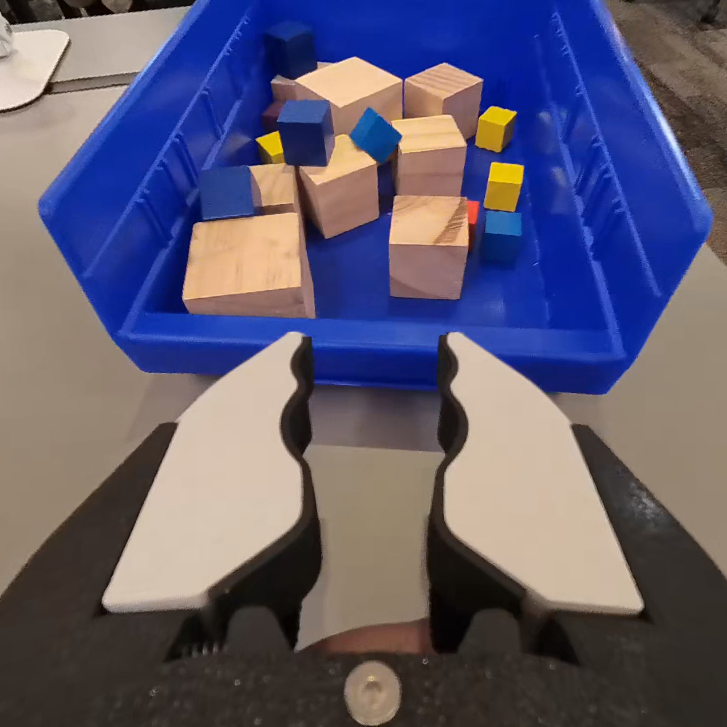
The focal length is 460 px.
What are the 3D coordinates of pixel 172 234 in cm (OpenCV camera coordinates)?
(-9.0, -6.0, 22.4)

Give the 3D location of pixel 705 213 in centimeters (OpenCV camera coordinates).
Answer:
(10.4, -4.5, 13.7)

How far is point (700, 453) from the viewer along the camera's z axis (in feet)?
0.646

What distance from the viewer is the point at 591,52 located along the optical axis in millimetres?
229

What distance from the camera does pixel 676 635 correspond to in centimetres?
5.6

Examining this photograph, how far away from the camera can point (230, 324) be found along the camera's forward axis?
190mm

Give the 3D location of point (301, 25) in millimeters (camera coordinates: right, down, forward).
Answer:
(-42, -232, 326)

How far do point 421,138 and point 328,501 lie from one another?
21.8 centimetres

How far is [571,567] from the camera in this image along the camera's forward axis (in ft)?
0.212

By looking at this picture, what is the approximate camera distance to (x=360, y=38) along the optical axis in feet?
1.123

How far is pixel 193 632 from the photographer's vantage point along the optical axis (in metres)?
0.061

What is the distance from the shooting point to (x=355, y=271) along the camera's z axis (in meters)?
0.274

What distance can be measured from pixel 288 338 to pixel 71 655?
0.078m

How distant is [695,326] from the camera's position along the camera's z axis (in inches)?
9.36
